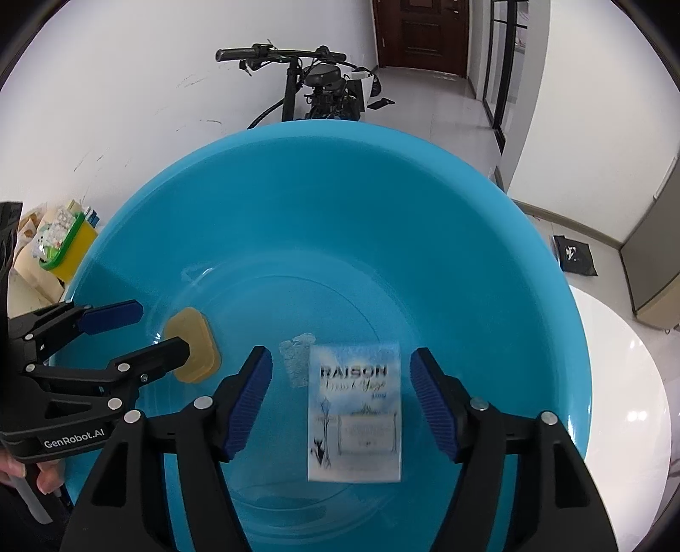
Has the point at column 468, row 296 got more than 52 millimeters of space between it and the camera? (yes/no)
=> yes
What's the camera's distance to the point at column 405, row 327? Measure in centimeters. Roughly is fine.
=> 17 centimeters
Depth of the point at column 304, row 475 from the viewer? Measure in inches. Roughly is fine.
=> 6 inches
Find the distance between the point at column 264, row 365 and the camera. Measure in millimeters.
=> 105 millimeters
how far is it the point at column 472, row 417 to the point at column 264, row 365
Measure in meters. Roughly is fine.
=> 0.08 meters
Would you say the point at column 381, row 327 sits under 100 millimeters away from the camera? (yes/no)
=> no
